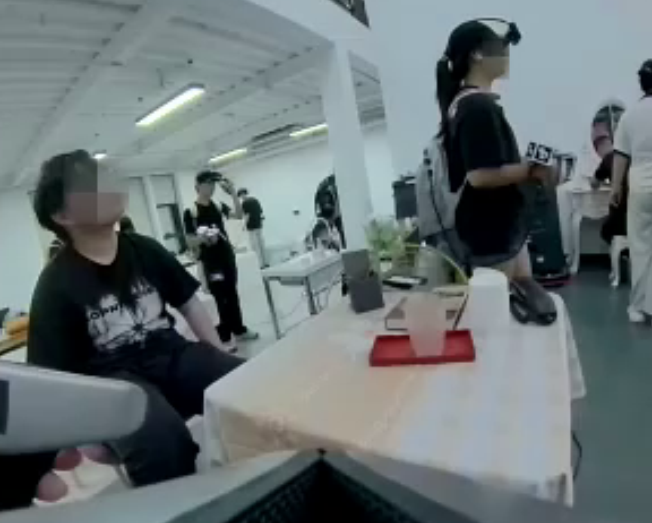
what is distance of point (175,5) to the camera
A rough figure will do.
The depth is 1.75 meters.
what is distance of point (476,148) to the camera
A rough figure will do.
The depth is 1.05 meters.
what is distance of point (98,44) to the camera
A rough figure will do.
The depth is 2.11 meters.
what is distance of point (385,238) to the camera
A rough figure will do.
The depth is 0.95 meters.
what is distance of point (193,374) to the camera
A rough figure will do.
The depth is 0.94 meters.
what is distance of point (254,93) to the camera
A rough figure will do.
The depth is 3.75 meters.
